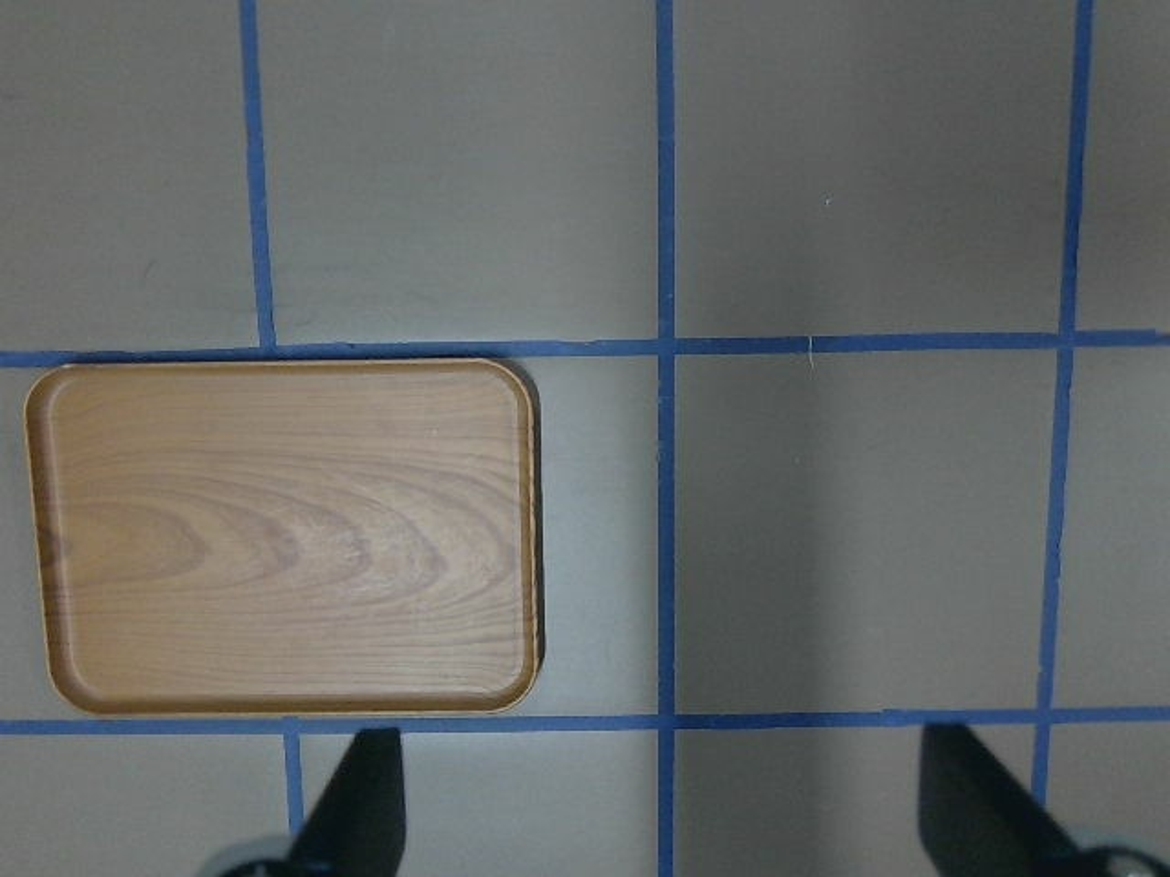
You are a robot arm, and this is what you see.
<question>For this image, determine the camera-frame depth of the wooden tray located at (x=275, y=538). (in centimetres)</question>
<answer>About 52.8 centimetres</answer>
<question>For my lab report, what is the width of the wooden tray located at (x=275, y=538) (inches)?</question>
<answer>About 12.2 inches</answer>
